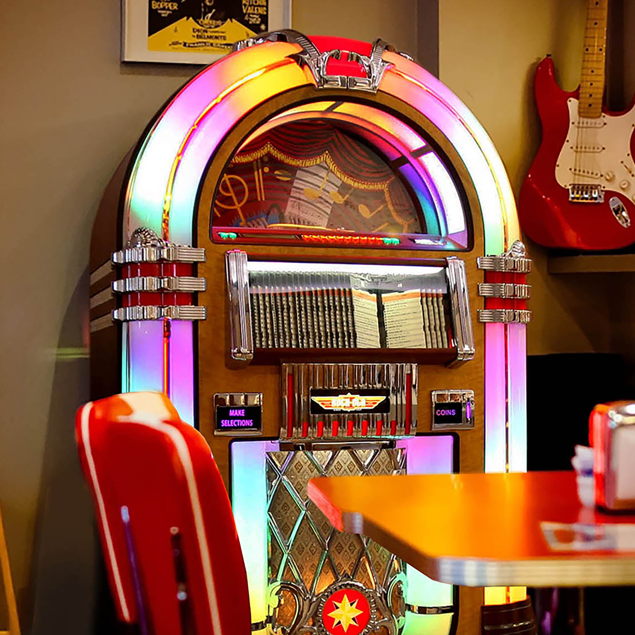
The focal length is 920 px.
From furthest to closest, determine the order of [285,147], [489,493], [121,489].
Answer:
1. [285,147]
2. [489,493]
3. [121,489]

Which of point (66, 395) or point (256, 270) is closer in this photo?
point (256, 270)

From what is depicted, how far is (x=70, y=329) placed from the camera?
3.13 meters

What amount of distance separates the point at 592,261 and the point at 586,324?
1.16 ft

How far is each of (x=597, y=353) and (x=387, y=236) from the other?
1.28 m

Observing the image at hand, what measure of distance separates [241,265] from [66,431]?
1.17 m

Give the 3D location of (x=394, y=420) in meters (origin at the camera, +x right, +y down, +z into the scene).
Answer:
(0.20, 0.27, 2.41)

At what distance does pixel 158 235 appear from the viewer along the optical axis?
2.30 m

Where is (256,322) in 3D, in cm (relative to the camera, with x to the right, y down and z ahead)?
(-15, 1, 233)

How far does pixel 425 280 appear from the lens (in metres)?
2.50

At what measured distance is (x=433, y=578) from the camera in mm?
924

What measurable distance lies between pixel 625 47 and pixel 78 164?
6.87 ft

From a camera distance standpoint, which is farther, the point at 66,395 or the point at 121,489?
the point at 66,395

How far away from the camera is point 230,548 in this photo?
869mm

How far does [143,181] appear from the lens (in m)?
2.31

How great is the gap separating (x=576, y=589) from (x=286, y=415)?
103 centimetres

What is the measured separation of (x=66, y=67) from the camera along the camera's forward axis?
124 inches

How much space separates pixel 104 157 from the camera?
3.17m

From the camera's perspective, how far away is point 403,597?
2.48 metres

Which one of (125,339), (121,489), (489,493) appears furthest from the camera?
(125,339)

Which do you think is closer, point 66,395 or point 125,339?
point 125,339

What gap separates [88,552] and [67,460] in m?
0.32

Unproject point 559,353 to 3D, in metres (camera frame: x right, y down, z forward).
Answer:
(0.92, 0.14, 3.50)
